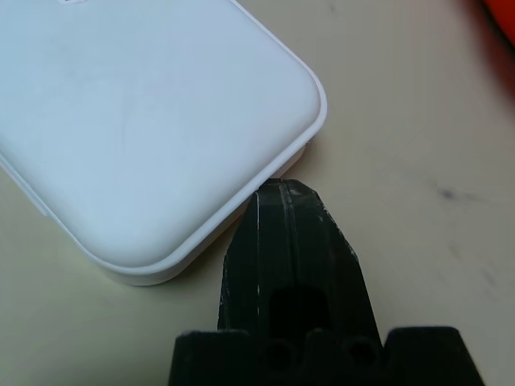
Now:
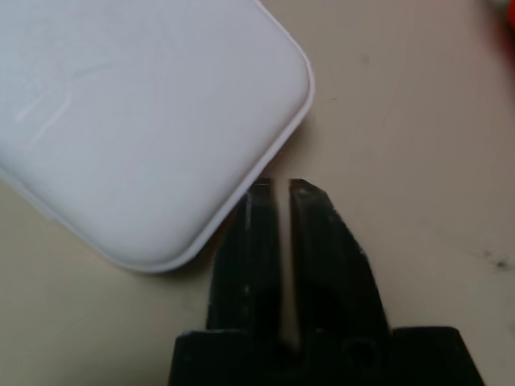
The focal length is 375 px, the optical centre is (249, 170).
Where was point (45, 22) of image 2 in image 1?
out of view
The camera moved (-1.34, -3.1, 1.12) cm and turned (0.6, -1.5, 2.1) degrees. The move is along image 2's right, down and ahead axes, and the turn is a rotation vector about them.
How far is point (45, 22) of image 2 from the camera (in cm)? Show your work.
In image 1: out of view, so can't triangulate
Depth by eye ≈ 10.3 cm
